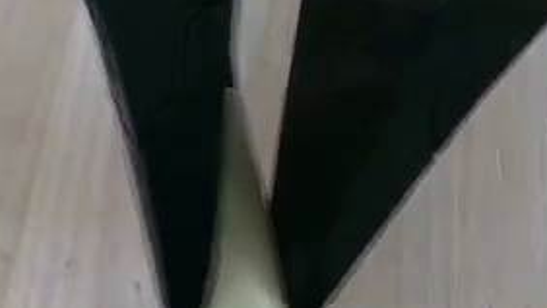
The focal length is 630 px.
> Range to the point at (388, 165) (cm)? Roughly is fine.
8 centimeters
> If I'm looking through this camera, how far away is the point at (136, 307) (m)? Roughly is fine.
0.12 meters
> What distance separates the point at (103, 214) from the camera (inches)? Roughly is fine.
5 inches
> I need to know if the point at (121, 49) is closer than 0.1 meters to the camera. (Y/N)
Y
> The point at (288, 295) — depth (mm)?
94 millimeters
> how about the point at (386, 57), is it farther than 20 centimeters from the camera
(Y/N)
N
